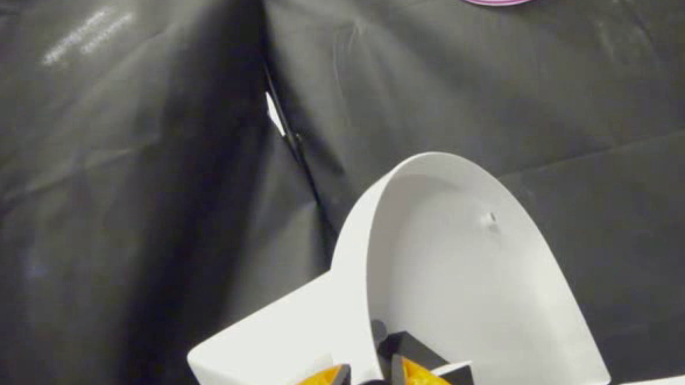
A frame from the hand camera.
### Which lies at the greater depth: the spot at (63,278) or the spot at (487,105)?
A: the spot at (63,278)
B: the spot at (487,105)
B: the spot at (487,105)

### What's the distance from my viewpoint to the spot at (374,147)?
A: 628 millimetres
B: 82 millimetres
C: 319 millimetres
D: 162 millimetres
A: 628 millimetres

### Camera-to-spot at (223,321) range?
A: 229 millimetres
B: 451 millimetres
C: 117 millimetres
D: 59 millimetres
B: 451 millimetres

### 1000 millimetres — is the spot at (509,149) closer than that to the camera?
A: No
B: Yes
B: Yes

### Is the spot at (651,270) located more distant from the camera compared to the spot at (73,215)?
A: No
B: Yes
B: Yes

